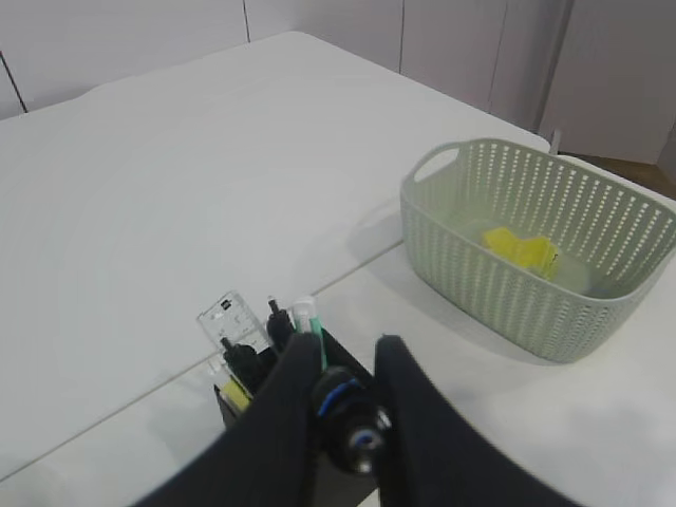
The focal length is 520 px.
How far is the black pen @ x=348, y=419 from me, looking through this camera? I'd say 9.0 cm.
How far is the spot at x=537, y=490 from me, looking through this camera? I'd say 6.4 cm.
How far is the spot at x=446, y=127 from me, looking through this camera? I'd say 71.7 cm.
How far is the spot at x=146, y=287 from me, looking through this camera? I'd say 49.8 cm.
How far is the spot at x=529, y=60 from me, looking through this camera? I'd say 158.5 cm.
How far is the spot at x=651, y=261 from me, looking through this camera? I'd say 44.3 cm.
